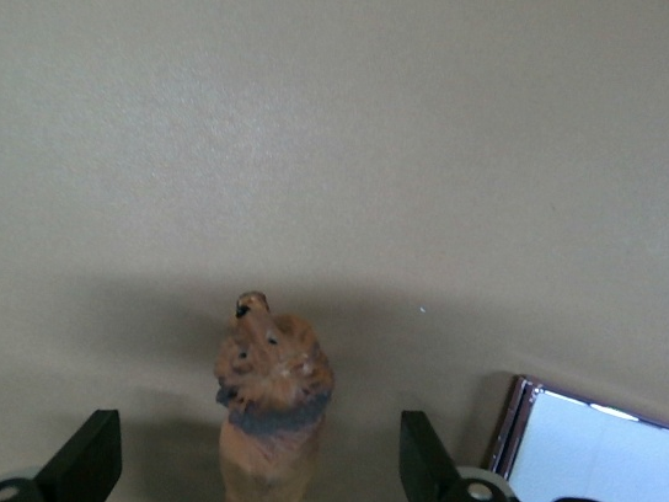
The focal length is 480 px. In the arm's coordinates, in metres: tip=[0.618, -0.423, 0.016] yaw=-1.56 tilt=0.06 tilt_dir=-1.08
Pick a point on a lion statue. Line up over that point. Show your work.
Lion statue: at (269, 433)
Going straight down, the gripper lands at: (261, 421)
Error right in the image: about 0.002 m
Error up in the image: about 0.010 m (as if seen from straight overhead; perspective puts the point's pixel below the landing spot)
Image right, in the arm's axes = (cos(yaw), sin(yaw)) = (cos(-1.56), sin(-1.56)) = (0.011, -1.000)
Image up, in the arm's axes = (-sin(yaw), cos(yaw)) = (1.000, 0.011)
Move = error right * image right + error up * image up = 0.002 * (0.011, -1.000) + 0.010 * (1.000, 0.011) = (0.010, -0.002) m
New position = tip + move = (0.618, -0.423) + (0.010, -0.002) = (0.628, -0.425) m
Length of the move = sqrt(0.010^2 + (-0.002)^2) = 0.010 m
Already lined up (within 0.02 m)? 0.010 < 0.02, so yes
